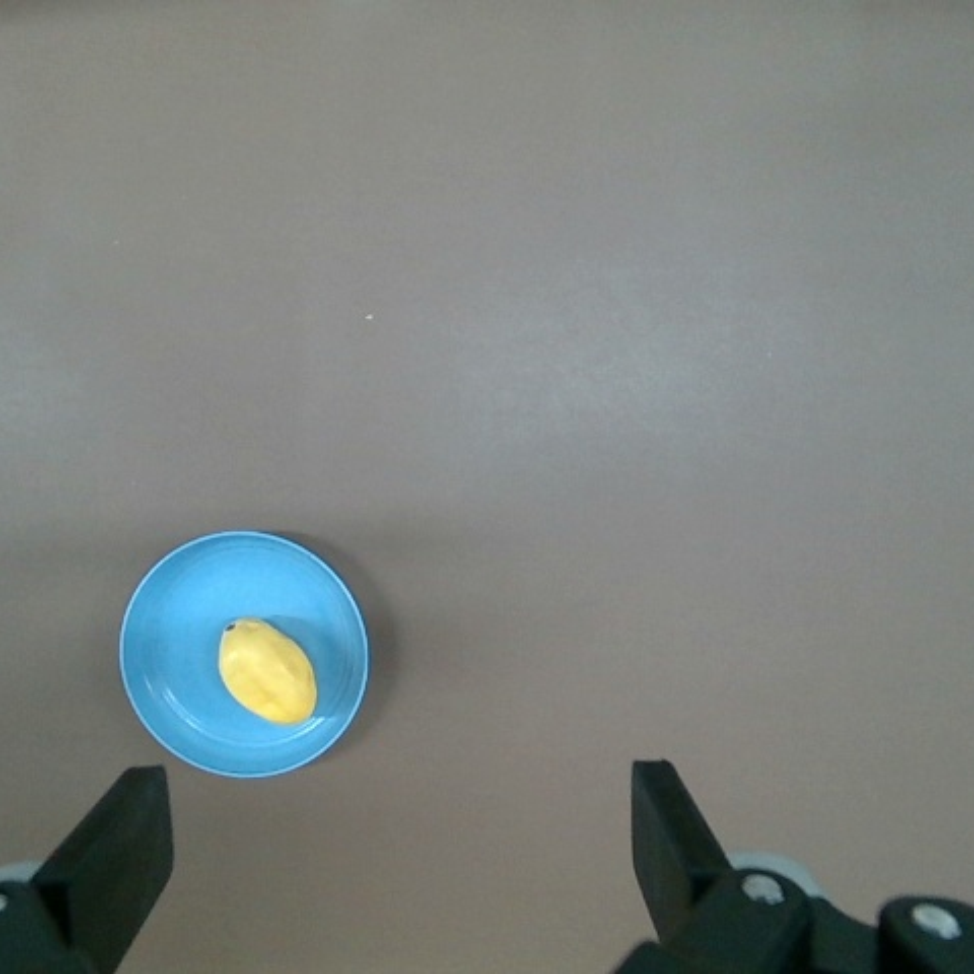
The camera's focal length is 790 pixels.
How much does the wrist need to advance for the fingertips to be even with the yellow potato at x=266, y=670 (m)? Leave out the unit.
0.410
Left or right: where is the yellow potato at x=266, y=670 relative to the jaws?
left
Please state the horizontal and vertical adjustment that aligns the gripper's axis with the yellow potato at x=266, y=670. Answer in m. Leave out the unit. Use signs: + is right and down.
[-0.124, 0.123]
